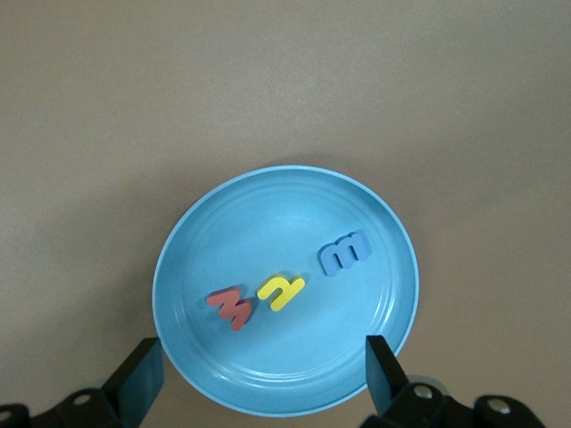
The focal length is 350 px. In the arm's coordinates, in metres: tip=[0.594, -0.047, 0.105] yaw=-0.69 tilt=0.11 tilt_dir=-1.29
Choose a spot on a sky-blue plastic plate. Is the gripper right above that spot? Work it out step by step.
Sky-blue plastic plate: pixel (384, 285)
Spot straight below the gripper: (259, 268)
Offset right in the picture ≈ 0.099 m
Offset up in the picture ≈ -0.017 m
Picture right, in the arm's axes = (cos(yaw), sin(yaw)) = (cos(-0.69), sin(-0.69)) = (0.771, -0.637)
Picture up, in the arm's axes = (-sin(yaw), cos(yaw)) = (0.637, 0.771)
Move = offset right * picture right + offset up * picture up = 0.099 * (0.771, -0.637) + (-0.017) * (0.637, 0.771) = (0.066, -0.076) m
New position = tip + move = (0.594, -0.047) + (0.066, -0.076) = (0.660, -0.123) m
Distance to move = sqrt(0.066^2 + (-0.076)^2) = 0.101 m
Lined up (within 0.02 m)? 0.101 >= 0.02, so no
